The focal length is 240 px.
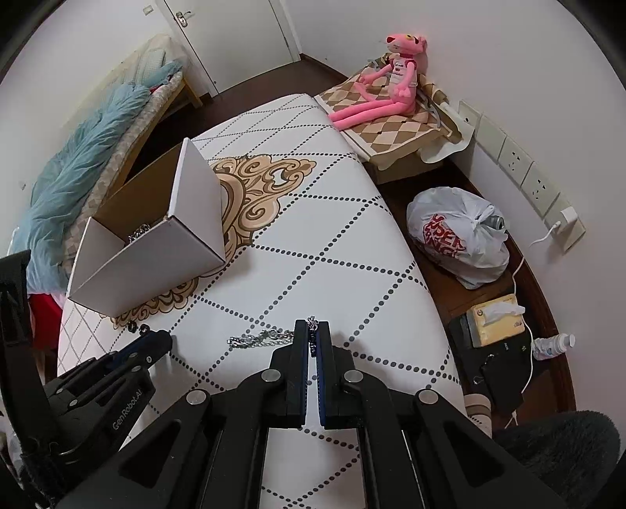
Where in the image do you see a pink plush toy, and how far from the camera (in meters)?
[405, 98], 0.457 meters

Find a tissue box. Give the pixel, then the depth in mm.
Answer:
[495,319], 396 mm

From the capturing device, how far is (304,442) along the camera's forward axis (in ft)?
0.395

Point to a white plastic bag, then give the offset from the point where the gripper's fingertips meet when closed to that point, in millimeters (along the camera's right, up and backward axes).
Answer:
(458,235), offset (290, 97, -283)

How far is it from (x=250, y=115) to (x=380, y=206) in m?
0.283

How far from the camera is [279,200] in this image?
8.37 inches

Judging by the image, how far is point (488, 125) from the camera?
0.379 meters

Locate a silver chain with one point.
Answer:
(260, 338)

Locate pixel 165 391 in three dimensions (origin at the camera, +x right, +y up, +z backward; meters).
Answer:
(-0.125, -0.107, -0.158)

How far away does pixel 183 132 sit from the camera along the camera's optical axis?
1492 mm

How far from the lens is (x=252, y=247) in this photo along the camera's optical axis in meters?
0.197

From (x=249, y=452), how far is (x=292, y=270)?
5.51 inches

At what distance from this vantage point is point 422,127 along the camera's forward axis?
516 millimetres

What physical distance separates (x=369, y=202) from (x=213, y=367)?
0.578 ft

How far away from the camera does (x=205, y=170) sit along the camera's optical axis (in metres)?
0.217

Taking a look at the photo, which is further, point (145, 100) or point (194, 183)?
point (145, 100)

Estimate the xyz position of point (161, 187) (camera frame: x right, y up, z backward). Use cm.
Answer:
(-17.2, 9.0, -22.8)

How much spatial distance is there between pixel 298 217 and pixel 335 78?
163.3cm

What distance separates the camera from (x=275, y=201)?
0.214m

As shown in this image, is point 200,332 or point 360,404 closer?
point 360,404

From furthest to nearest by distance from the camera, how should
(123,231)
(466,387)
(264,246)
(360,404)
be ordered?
1. (466,387)
2. (123,231)
3. (264,246)
4. (360,404)

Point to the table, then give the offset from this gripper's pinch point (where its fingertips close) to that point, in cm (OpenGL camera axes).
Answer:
(313, 243), offset (0.1, 5.4, -5.3)
